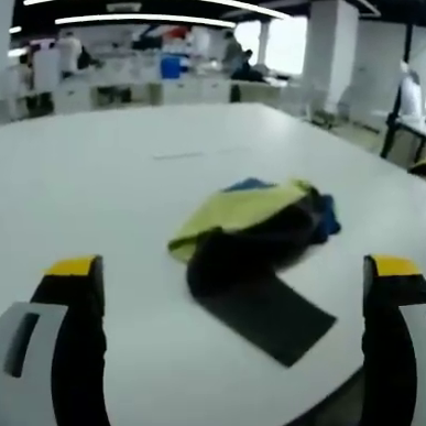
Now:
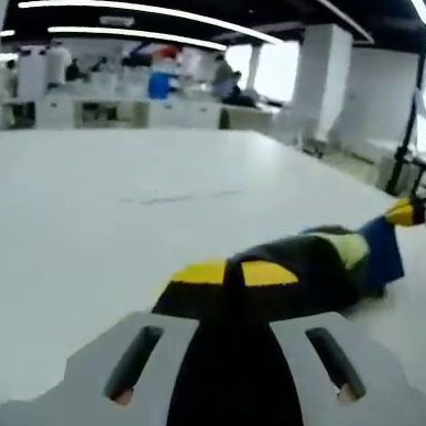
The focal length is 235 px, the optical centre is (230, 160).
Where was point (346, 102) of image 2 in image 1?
[354, 75]
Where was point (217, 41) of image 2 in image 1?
[225, 19]
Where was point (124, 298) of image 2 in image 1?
[150, 216]
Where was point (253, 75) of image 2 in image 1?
[263, 50]
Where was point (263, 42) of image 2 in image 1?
[271, 17]
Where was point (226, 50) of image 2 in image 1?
[235, 27]
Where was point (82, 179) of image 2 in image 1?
[112, 147]
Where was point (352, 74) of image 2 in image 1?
[360, 47]
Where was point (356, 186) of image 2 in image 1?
[345, 148]
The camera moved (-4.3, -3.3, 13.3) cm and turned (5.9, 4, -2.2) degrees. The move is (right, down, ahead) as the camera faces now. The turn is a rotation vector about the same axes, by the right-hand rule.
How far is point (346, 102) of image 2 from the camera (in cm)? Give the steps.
In image 1: (354, 75)
Lens distortion: too large to triangulate
Depth ≈ 445.1 cm
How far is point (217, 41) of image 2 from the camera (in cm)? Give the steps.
In image 1: (225, 19)
Lens distortion: too large to triangulate
Depth ≈ 595.1 cm
